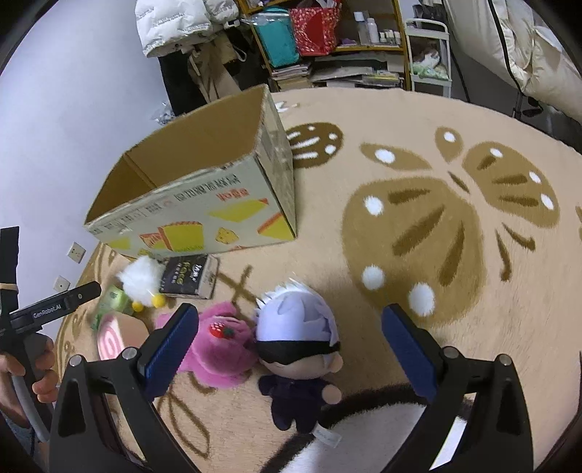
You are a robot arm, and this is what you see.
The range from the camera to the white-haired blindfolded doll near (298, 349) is 12.5 cm.
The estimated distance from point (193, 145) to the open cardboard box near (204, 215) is 15.3 cm.
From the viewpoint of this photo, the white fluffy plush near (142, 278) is 20.7 cm away.
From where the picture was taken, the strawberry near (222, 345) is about 14.1 cm away.
